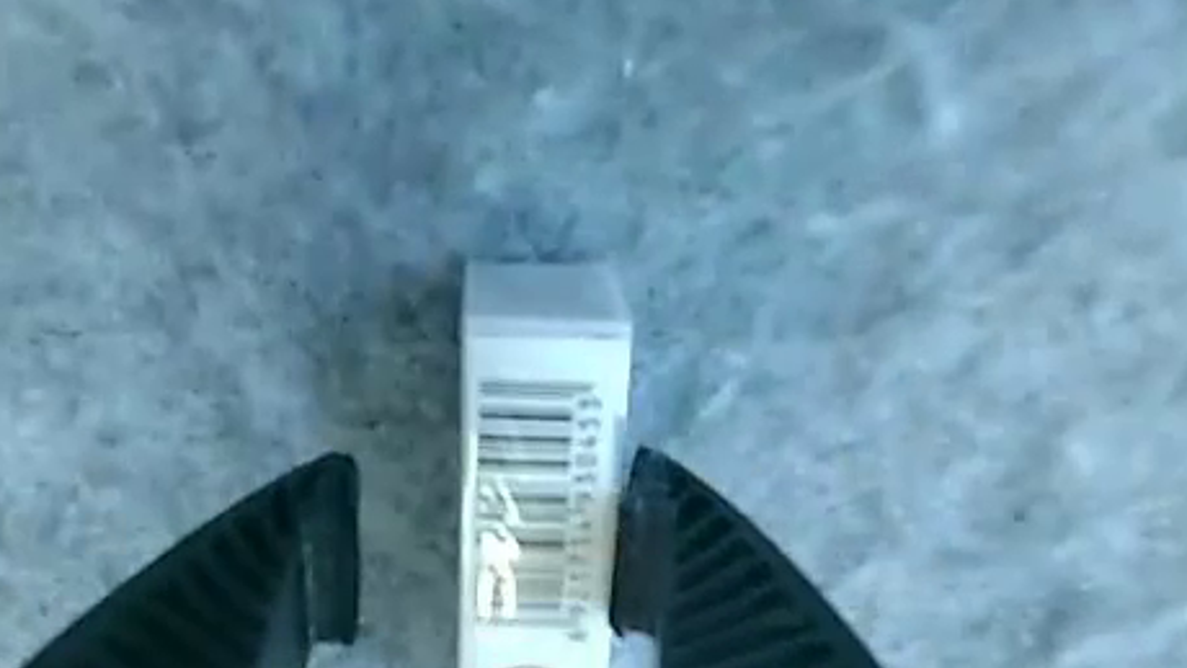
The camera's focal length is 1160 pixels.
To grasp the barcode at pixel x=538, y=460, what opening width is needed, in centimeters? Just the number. 1.2
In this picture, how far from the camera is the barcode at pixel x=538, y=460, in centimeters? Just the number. 12.1
